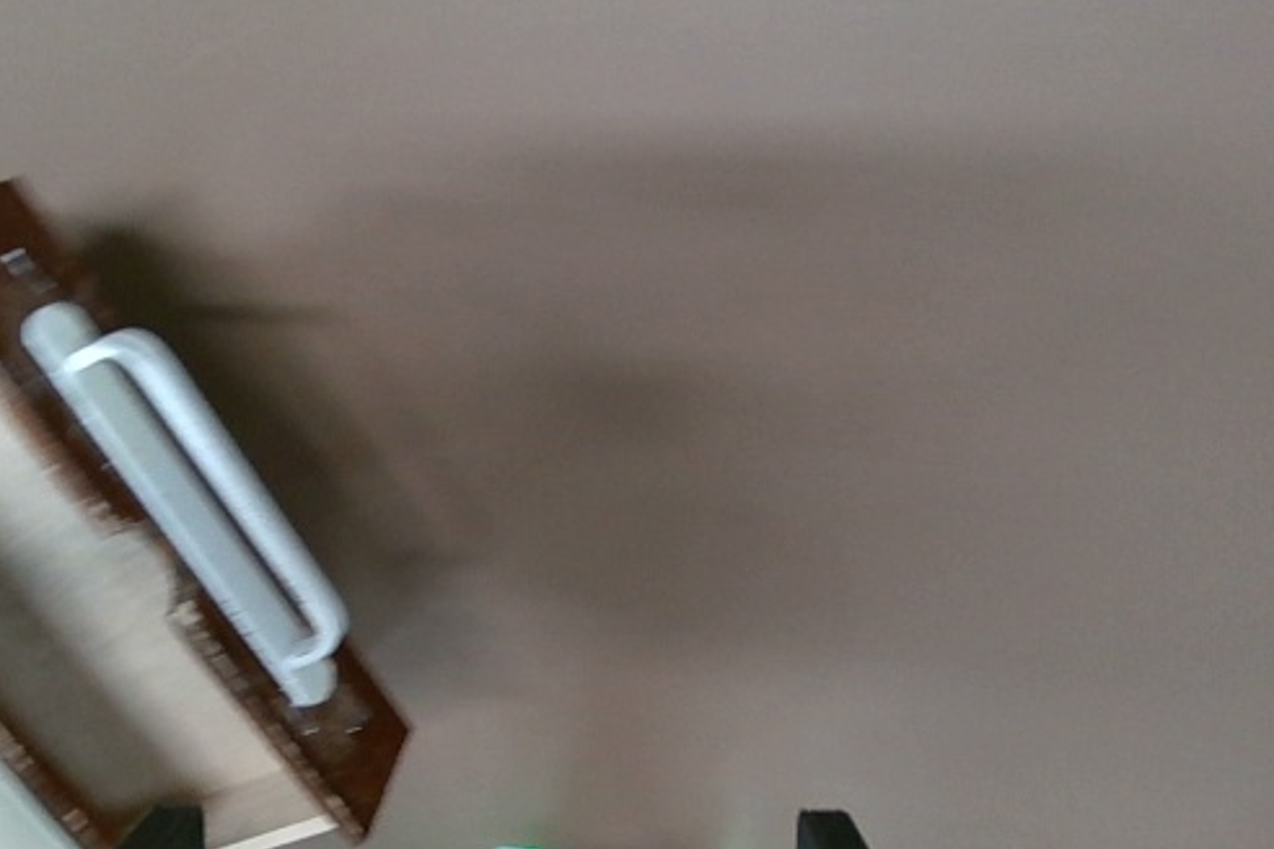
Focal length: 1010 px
The long white bar handle at (198, 506) is roughly 1.7 inches across.
The long white bar handle at (198, 506) sits 16.6 inches from the camera.
At its longest, the long white bar handle at (198, 506) measures roughly 8.0 inches.
